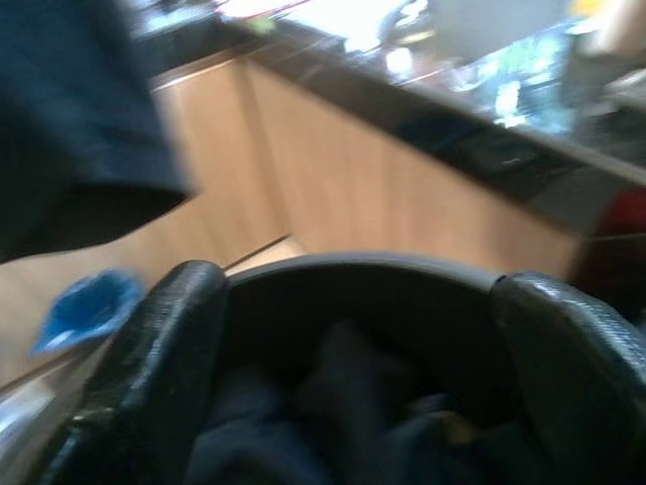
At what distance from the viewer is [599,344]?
0.068 m

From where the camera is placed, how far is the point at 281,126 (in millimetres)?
930

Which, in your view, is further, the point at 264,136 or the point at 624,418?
the point at 264,136

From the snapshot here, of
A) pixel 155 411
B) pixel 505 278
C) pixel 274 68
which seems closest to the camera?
pixel 155 411

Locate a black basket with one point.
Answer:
(363, 277)

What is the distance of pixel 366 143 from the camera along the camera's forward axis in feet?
2.328

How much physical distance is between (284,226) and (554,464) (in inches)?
43.93

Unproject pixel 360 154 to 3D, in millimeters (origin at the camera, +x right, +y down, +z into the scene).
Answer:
(63, -157, 743)

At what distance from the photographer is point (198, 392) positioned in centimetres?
7.9

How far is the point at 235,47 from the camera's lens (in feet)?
2.962

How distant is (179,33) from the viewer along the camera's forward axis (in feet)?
2.798

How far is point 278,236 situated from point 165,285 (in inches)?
43.75

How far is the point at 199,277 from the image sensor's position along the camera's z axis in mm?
86

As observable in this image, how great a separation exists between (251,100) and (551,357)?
97.9 cm

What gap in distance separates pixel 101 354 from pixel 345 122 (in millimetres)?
714

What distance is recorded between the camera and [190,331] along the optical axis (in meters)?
0.074

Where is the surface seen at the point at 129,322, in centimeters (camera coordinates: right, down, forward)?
(-3.4, 1.4, 7.1)

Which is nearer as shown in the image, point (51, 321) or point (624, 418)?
point (624, 418)
